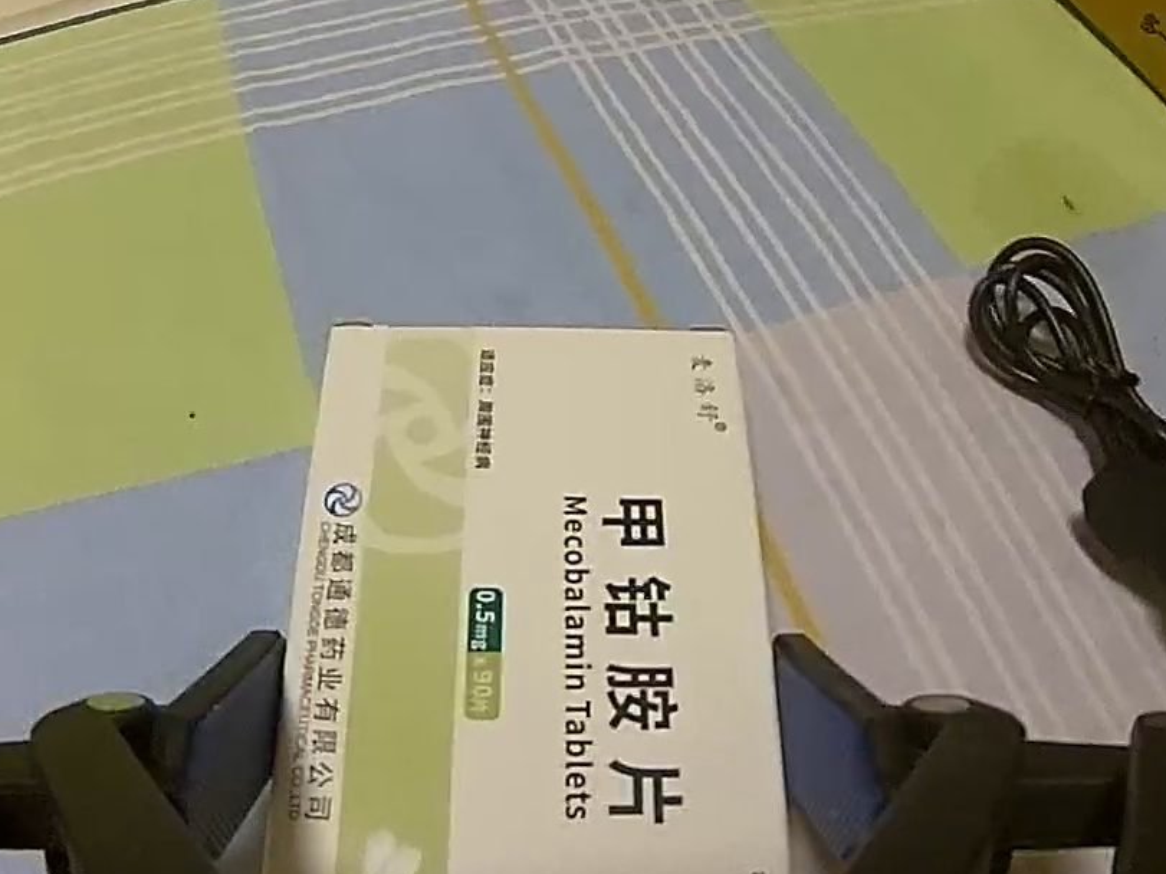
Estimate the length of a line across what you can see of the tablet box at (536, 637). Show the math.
True size ~ 6.8 cm
Endpoints: (290, 623), (771, 651)
Size in the image = sqrt((771 - 290)**2 + (651 - 623)**2) = 482 px
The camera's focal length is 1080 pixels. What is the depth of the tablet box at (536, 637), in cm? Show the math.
Distance from the camera = focal length * true size / size in the image = 1080 * 6.8 / 482 = 15.2 cm
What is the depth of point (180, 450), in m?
0.201
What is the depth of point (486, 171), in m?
0.248
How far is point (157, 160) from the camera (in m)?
0.251
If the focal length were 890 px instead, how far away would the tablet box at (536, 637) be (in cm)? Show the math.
Distance from the camera = focal length * true size / size in the image = 890 * 6.8 / 482 = 12.6 cm
